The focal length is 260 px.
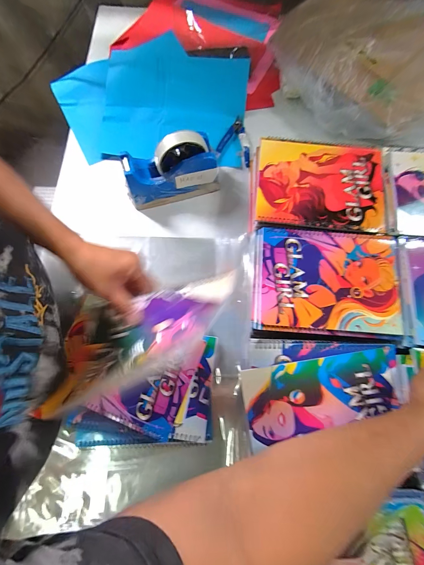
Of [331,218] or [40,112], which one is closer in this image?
[331,218]

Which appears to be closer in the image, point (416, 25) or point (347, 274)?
point (347, 274)

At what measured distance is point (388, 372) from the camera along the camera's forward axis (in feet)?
1.120

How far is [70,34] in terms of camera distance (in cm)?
74.6

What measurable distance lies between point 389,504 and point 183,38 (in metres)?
0.869

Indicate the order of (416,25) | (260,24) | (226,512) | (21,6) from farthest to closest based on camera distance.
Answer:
(21,6) > (260,24) > (416,25) > (226,512)

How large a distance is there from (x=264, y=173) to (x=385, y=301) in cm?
26.4

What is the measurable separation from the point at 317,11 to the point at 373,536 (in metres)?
0.829

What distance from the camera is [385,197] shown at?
404mm

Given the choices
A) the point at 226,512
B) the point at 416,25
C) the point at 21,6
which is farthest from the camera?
the point at 21,6

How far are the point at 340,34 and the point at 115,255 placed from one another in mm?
577

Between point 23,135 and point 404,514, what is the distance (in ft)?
5.249

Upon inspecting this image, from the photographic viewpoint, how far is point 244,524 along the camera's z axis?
165mm

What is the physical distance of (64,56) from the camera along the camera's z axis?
0.811 meters

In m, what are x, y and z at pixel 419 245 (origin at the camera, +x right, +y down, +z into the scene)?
(0.307, -0.055, 0.378)

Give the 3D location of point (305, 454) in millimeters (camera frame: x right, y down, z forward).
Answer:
(77, 142, 210)

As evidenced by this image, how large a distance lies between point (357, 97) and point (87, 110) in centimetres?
52.9

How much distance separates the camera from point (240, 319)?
0.424 metres

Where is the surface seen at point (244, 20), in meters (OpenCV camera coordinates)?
(0.075, -0.609, 0.595)

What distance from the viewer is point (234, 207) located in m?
0.471

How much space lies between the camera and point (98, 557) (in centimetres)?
13.3

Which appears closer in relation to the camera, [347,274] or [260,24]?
[347,274]

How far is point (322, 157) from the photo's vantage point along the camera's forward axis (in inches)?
16.45
